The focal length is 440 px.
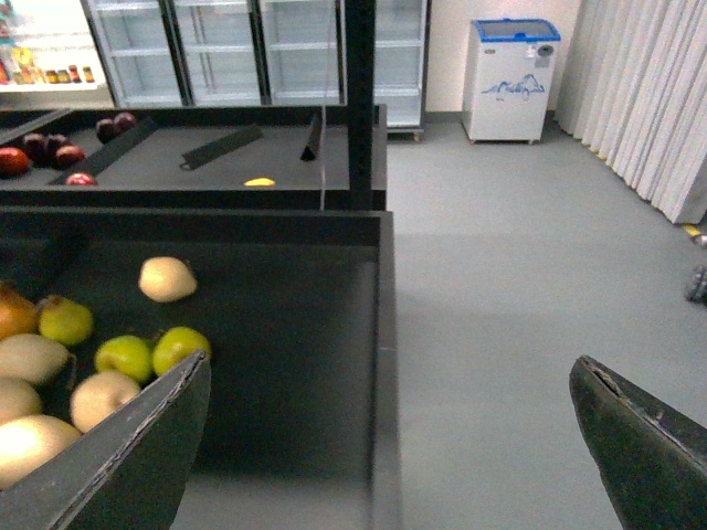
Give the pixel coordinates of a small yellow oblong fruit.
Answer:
(260, 181)

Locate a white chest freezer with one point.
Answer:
[512,78]

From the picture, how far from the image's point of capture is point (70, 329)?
2.103 feet

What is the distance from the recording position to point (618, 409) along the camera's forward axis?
0.082m

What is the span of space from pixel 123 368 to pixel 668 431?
0.616 meters

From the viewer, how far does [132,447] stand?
6.9cm

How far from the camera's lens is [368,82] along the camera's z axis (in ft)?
2.468

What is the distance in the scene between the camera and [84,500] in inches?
2.37

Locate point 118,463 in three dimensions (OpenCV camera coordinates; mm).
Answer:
(-36, 30, 67)

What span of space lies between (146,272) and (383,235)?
1.313ft

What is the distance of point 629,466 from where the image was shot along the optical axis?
3.16 inches

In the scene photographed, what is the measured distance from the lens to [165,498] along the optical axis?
8.0cm

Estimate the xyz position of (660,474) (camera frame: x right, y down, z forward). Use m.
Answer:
(0.052, 0.035, 0.074)

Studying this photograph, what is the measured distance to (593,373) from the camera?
0.297ft

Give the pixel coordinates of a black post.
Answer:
(360, 98)

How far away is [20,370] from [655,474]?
0.701 metres
